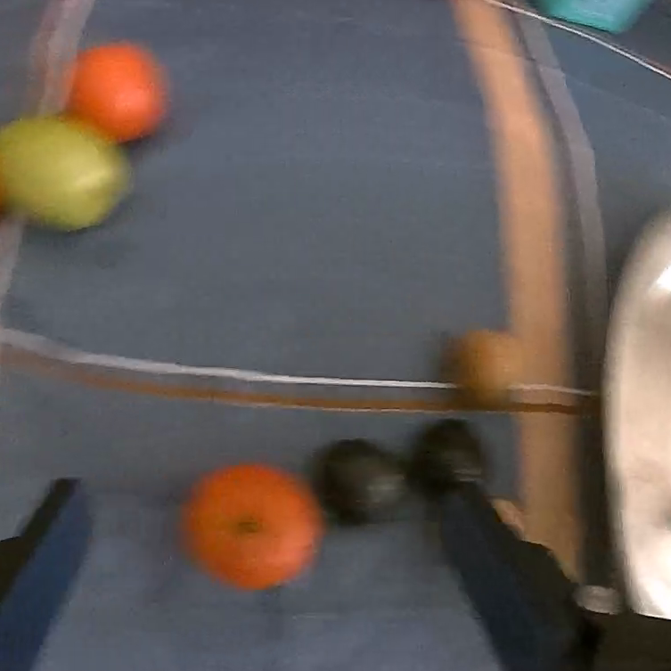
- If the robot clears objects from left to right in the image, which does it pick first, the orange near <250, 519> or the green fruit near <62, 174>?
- the green fruit
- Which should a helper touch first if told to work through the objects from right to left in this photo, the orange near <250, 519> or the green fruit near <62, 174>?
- the orange
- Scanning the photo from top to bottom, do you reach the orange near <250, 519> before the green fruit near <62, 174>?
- no
